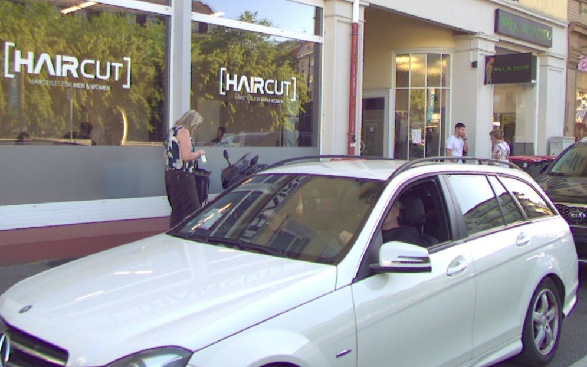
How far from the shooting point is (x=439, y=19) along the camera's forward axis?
11.8m

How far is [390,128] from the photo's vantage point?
13.3 m

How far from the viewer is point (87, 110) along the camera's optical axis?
11.8 m

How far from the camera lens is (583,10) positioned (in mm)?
16724

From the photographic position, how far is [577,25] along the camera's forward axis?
16106 millimetres

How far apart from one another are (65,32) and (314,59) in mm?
5346

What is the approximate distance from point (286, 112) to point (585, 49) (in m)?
9.42

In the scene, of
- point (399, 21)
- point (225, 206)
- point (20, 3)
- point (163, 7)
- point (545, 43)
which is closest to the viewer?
point (225, 206)

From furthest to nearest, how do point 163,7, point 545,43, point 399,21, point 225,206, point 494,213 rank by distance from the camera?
1. point 545,43
2. point 399,21
3. point 163,7
4. point 494,213
5. point 225,206

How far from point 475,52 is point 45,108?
9.06m

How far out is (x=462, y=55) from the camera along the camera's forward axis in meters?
13.1

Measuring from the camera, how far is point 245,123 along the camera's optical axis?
13.4 meters

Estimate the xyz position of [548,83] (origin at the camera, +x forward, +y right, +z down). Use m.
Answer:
(15.53, 6.47, -2.48)

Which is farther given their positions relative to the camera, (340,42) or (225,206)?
(340,42)

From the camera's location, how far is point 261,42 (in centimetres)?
1288

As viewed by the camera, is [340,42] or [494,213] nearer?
[494,213]

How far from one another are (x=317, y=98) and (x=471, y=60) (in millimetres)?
4873

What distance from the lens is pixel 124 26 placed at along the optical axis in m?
12.2

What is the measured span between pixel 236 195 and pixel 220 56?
1018cm

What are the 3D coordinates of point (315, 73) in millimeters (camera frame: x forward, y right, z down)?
(9523, 338, -1732)

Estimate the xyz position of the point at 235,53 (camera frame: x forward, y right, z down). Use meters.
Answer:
(13.51, -1.37, -2.94)

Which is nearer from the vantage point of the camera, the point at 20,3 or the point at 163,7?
the point at 163,7

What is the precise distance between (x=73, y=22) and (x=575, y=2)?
43.0 feet
